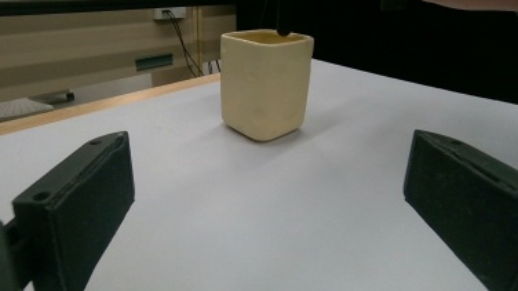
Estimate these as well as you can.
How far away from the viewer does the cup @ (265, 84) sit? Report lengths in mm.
Approx. 299 mm

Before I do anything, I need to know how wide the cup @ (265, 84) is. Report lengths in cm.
Approx. 9.9 cm

